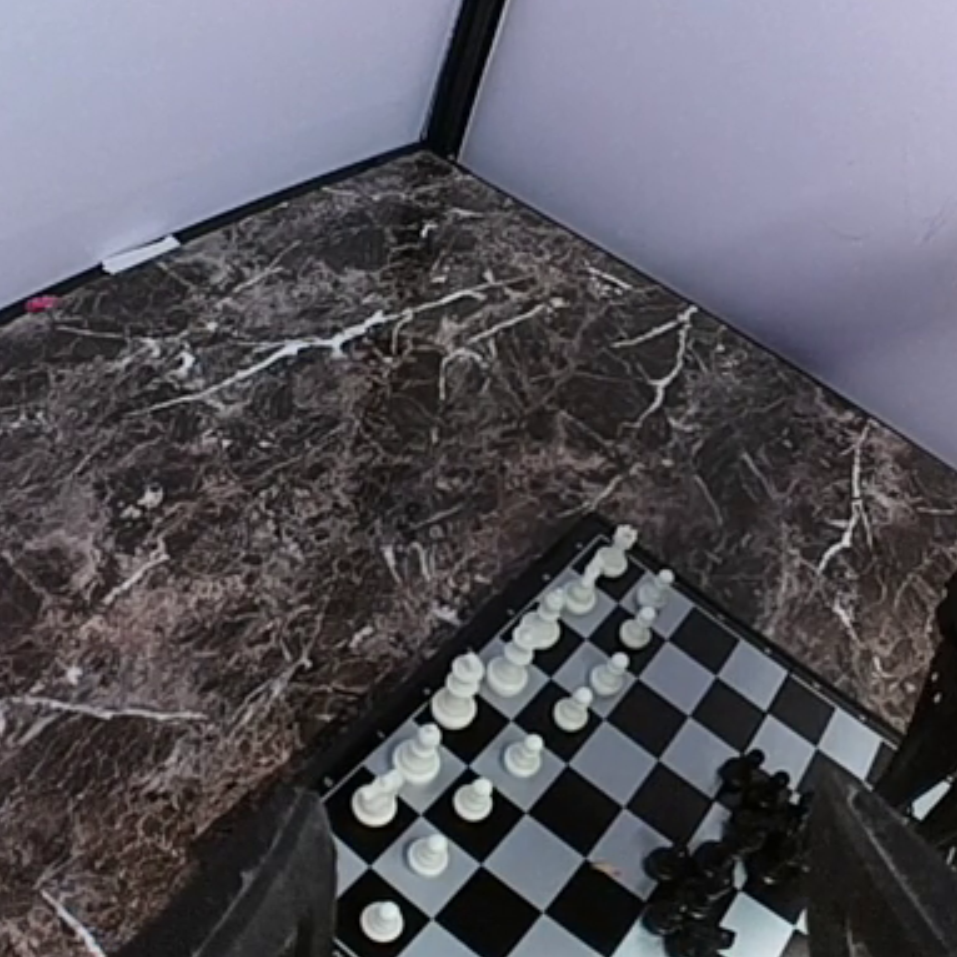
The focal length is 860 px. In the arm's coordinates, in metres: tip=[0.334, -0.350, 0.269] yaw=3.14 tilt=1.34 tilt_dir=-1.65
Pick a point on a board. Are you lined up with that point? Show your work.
Board: at (540, 890)
Going straight down, the gripper lands: below the picture
Offset right in the picture ≈ 0.066 m
Offset up in the picture ≈ 0.074 m
Picture right, in the arm's axes = (cos(yaw), sin(yaw)) = (cos(3.14), sin(3.14)) = (-1.000, 0.002)
Picture up, in the arm's axes = (-sin(yaw), cos(yaw)) = (-0.002, -1.000)
Move = offset right × picture right + offset up × picture up = 0.066 × (-1.000, 0.002) + 0.074 × (-0.002, -1.000) = (-0.066, -0.074) m
Goal = tip + move = (0.334, -0.350) + (-0.066, -0.074) = (0.268, -0.424) m
Length of the move = √((-0.066)² + (-0.074)²) = 0.099 m
Lined up (within 0.02 m)? 0.099 ≥ 0.02, so no
